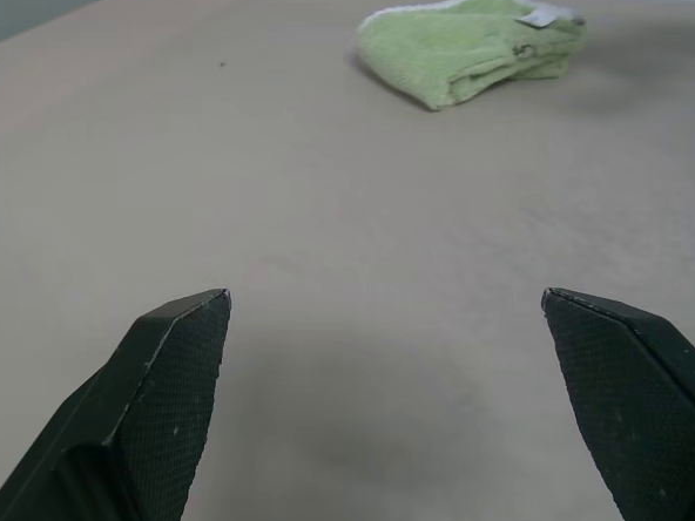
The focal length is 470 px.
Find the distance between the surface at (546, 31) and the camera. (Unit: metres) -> About 0.350 m
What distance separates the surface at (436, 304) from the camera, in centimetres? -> About 20.3 cm
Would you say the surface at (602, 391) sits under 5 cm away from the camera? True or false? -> False
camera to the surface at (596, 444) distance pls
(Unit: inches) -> About 3.2 in
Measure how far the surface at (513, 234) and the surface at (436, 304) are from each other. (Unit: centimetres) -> About 6.3 cm
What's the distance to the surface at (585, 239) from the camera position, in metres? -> About 0.228 m
